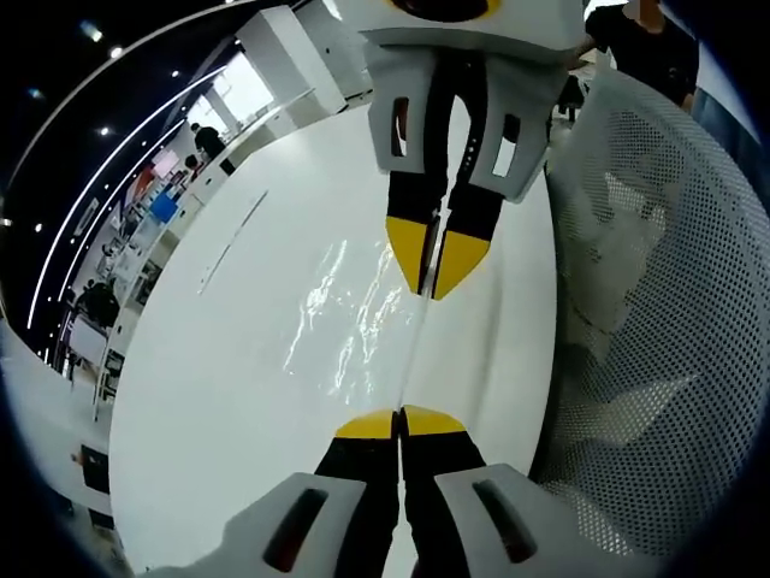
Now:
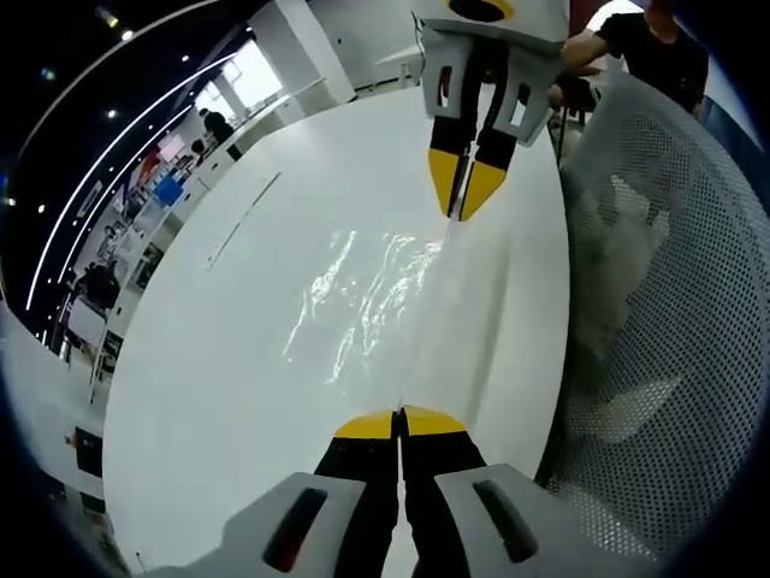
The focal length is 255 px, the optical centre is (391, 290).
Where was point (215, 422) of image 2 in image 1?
[220, 436]
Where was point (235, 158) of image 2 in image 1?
[228, 172]
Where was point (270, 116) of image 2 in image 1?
[261, 129]
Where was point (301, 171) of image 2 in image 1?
[293, 184]
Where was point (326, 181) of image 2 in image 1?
[318, 193]
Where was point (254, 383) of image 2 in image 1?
[256, 396]
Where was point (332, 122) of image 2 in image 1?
[322, 133]
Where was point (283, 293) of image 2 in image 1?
[280, 306]
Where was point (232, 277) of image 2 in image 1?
[230, 293]
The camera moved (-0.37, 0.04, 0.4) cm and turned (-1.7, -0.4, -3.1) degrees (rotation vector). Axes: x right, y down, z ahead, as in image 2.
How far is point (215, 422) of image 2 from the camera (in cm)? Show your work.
In image 1: (220, 436)
Lens distortion: too large to triangulate
Depth by eye ~ 23.3 cm
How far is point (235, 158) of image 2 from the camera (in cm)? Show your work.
In image 1: (228, 172)
Lens distortion: too large to triangulate
Depth by eye ~ 193.8 cm
